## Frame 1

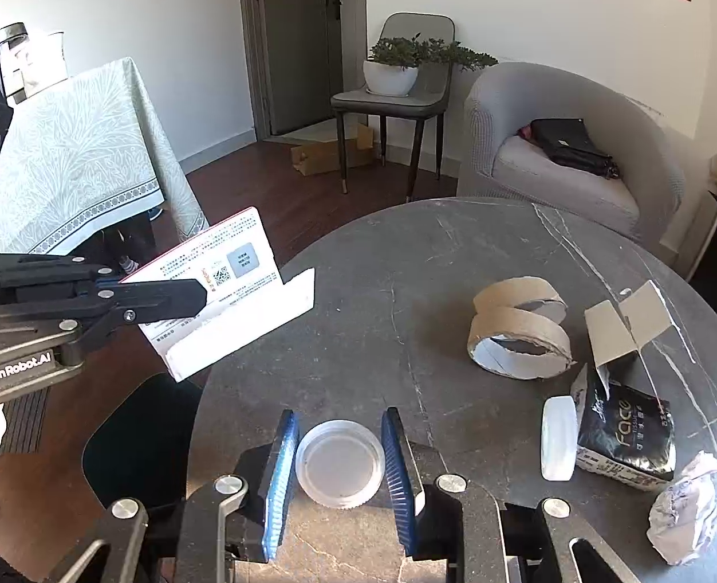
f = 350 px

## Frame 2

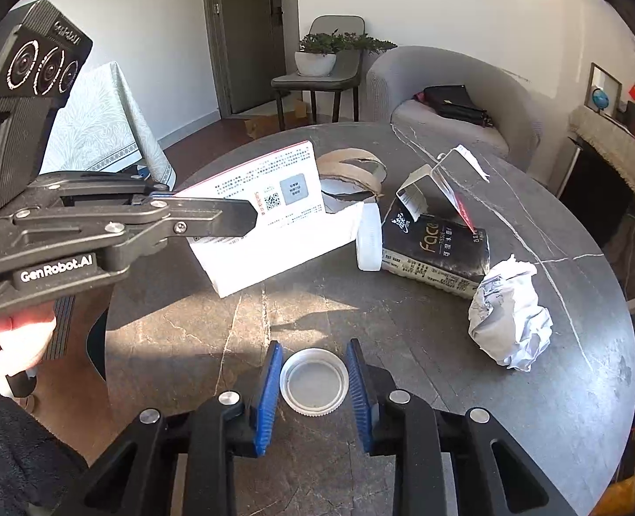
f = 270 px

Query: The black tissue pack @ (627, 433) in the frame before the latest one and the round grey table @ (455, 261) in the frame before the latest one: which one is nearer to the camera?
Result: The black tissue pack
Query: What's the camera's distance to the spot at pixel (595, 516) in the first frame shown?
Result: 11.5 cm
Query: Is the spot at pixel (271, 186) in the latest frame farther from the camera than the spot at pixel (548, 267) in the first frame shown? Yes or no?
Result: No
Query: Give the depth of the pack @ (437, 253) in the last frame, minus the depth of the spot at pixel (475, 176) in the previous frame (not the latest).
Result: -83.1 cm
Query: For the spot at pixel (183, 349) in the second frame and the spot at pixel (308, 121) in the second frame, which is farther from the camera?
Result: The spot at pixel (308, 121) in the second frame
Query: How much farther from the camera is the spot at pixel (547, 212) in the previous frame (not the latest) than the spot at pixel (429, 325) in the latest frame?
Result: 20.0 cm
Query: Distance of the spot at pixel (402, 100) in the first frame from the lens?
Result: 117.1 cm
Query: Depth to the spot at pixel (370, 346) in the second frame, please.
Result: 12.7 cm
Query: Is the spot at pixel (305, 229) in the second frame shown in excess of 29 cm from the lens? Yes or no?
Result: No
